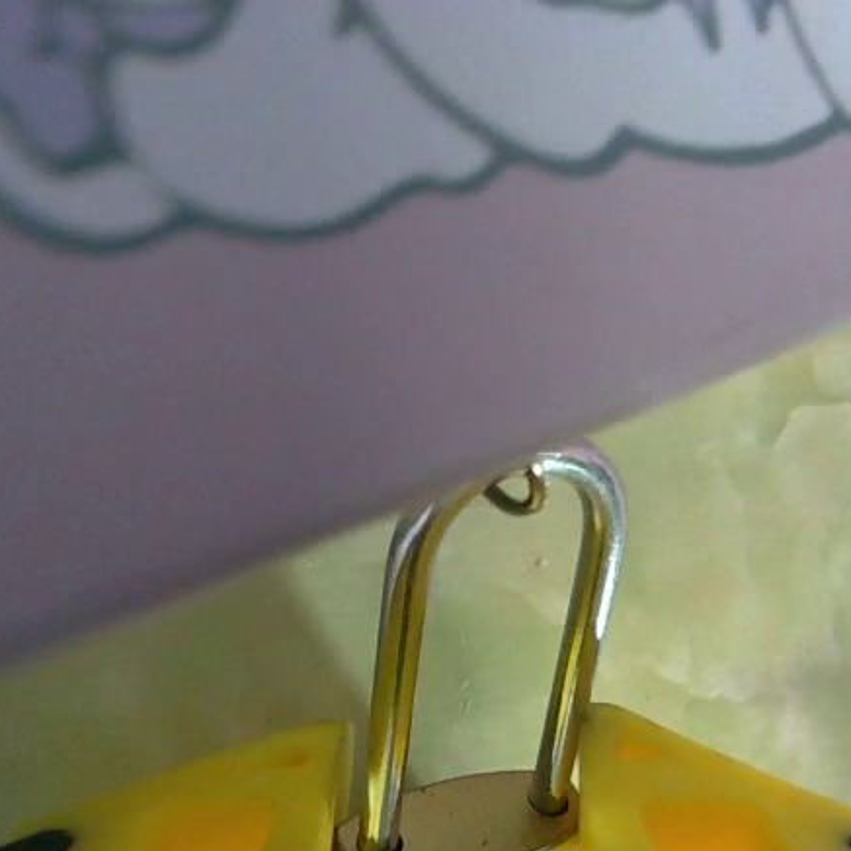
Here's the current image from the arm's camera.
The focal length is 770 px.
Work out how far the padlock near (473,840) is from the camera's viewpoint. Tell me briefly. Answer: Somewhere near 80 mm.
